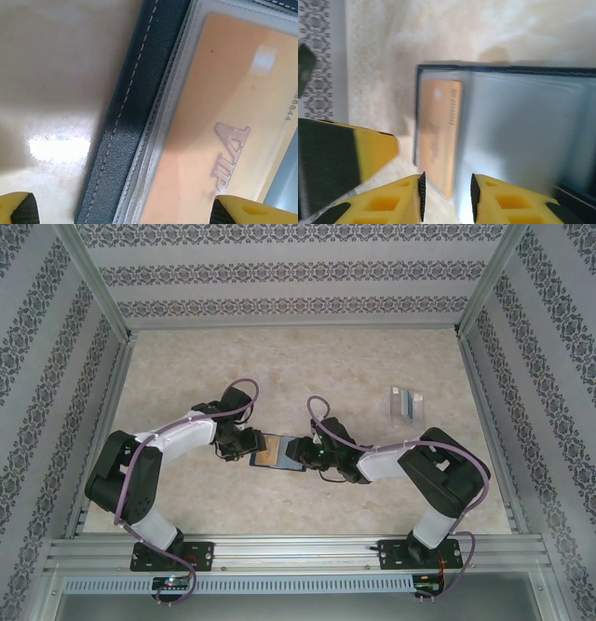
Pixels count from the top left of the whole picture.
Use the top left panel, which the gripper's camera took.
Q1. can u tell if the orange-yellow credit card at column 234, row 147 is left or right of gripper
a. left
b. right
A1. b

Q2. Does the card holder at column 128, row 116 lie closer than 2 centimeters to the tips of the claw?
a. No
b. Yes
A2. a

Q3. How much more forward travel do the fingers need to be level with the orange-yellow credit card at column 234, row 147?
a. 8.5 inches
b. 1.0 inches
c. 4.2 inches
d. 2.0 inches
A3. b

